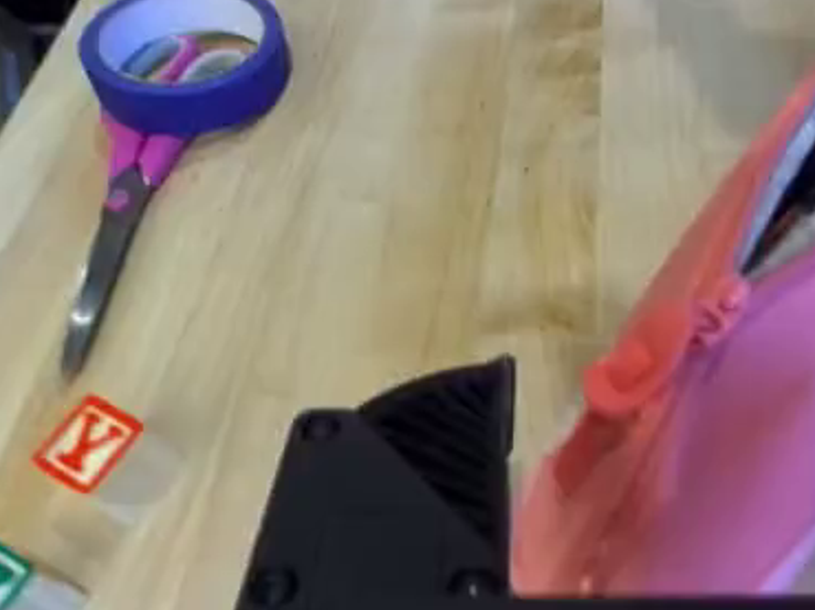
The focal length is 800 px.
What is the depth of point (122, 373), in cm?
32.9
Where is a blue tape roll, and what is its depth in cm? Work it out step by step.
Location: (192, 109)
Opposite edges: (91, 82), (285, 33)
Size in pixels = √((285 − 91)² + (82 − 33)²) = 200 px
Physical size ≈ 9.3 cm
Distance = focal length × physical size ÷ size in pixels = 800 × 9.3 ÷ 200 = 37.2 cm
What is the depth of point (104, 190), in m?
0.39
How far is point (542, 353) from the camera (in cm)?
30.9
